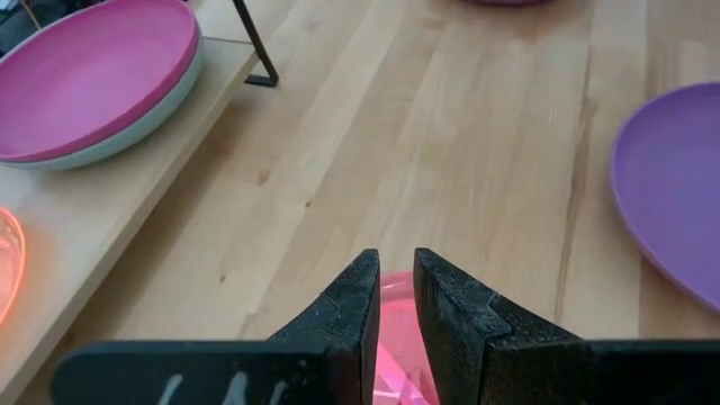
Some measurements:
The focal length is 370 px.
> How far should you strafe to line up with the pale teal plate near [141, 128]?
Left by 168 mm.
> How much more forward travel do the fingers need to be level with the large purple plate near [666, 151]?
167 mm.
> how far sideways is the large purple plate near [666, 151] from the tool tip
Right by 213 mm.
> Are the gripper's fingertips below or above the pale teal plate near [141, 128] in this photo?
Below.
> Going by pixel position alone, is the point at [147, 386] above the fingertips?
No.
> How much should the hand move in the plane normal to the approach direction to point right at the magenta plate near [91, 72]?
Left by 254 mm, up by 58 mm.
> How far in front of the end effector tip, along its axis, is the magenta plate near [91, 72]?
247 mm.
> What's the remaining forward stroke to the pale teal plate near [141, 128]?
163 mm.
